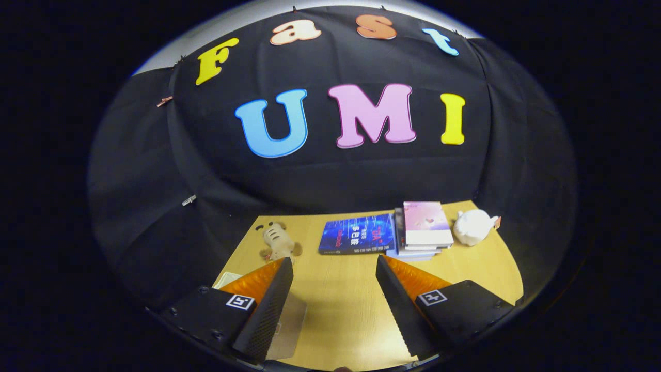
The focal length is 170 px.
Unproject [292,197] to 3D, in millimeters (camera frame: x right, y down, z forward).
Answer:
(-226, 25, 856)

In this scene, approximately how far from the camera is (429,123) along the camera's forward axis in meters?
0.598

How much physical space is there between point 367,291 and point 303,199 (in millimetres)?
589

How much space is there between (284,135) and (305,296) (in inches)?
28.14

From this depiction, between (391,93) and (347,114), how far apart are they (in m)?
0.209

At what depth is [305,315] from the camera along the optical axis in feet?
1.176

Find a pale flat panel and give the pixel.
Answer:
[289, 331]

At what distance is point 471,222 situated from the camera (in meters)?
0.456

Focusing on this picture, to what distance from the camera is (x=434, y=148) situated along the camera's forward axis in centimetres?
65.0

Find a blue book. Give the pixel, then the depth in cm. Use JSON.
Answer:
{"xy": [356, 234], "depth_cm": 59.9}

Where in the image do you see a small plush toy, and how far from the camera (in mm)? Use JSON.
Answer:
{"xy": [278, 243], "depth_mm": 585}

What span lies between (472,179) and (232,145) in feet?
4.216

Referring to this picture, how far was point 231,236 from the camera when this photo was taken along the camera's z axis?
0.965 meters

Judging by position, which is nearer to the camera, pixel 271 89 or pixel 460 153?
pixel 271 89

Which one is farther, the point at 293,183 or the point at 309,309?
the point at 293,183

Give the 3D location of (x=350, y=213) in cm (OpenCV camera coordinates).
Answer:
(7.6, 11.9, 86.2)

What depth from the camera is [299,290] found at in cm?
45.1

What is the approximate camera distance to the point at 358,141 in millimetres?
668

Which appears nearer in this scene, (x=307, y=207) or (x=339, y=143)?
(x=339, y=143)

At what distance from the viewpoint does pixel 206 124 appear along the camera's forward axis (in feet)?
2.131
